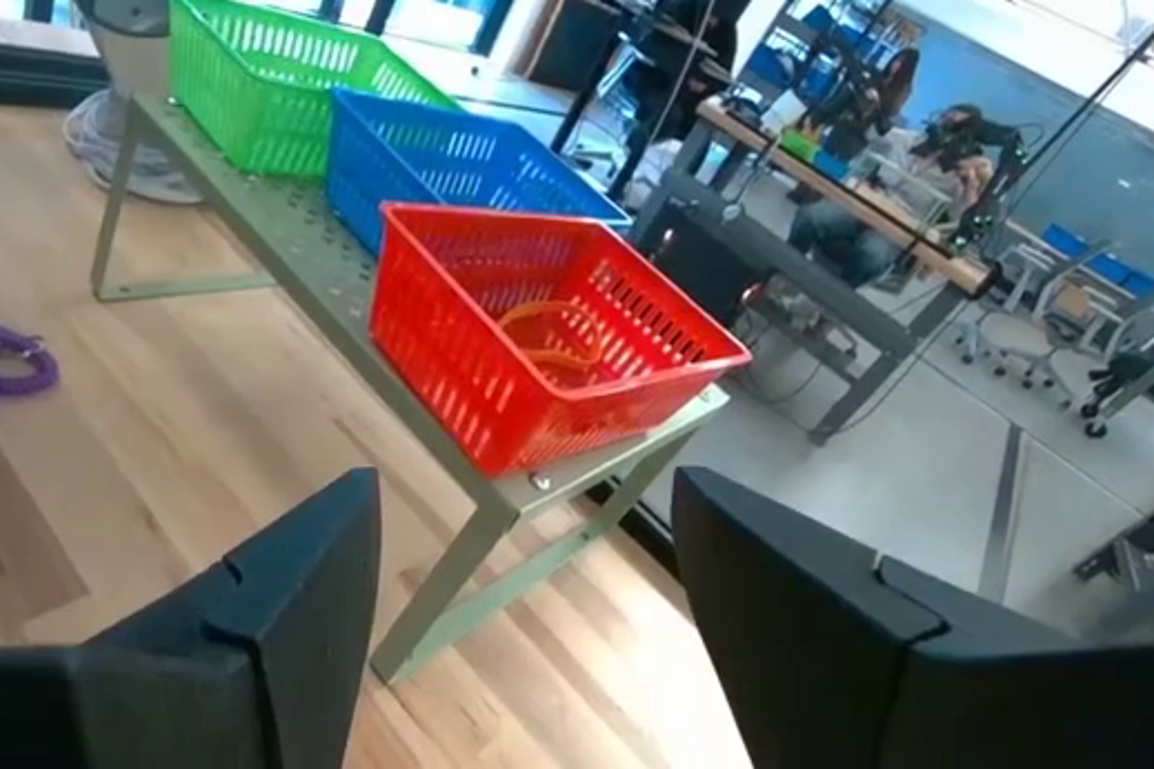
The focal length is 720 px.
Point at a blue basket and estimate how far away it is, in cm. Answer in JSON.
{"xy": [485, 176], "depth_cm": 46.1}
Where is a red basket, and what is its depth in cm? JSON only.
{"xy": [474, 261], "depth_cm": 33.2}
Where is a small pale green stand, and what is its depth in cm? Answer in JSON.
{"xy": [272, 210], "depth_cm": 36.4}
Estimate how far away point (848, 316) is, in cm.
280.4
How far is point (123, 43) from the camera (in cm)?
48.1
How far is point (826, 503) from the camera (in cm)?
254.0
